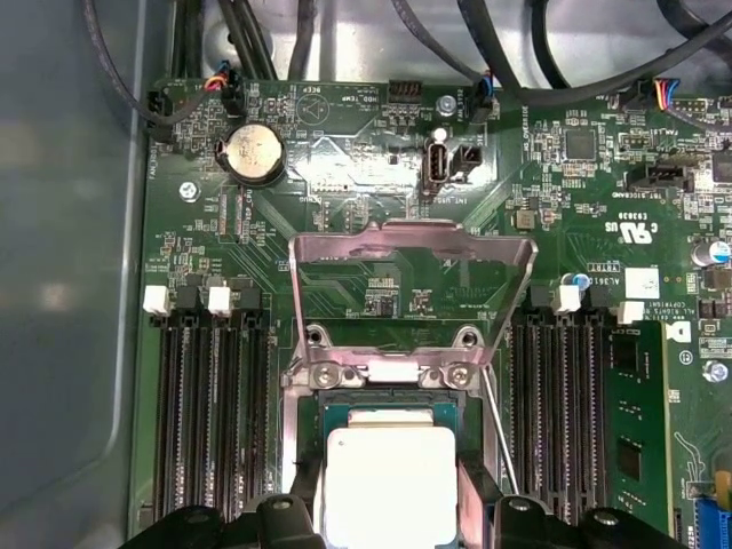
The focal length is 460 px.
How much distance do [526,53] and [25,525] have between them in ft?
0.753

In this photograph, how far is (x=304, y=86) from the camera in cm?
17.1

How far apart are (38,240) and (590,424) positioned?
0.586 feet

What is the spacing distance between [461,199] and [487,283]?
32 mm

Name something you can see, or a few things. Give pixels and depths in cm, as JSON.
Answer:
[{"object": "cpu", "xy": [389, 482], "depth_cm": 14.5}, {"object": "green motherboard", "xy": [344, 160], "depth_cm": 16.9}]

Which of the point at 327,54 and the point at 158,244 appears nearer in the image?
the point at 158,244

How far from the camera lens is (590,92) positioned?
16.5 cm

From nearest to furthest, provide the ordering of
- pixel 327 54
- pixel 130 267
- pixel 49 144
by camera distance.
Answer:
pixel 49 144, pixel 130 267, pixel 327 54

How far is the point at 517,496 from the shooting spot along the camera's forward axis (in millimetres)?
111

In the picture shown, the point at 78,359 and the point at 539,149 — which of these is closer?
the point at 78,359

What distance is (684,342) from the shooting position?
0.550 feet

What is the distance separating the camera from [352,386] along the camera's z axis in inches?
6.12

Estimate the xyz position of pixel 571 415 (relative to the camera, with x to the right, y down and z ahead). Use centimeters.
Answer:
(7.3, 4.8, 15.9)

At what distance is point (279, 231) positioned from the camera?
165 millimetres

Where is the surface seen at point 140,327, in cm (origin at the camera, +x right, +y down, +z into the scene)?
(-7.8, 1.7, 15.8)

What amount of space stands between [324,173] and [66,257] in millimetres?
87

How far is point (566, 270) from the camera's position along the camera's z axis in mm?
169

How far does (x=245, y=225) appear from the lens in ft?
0.542
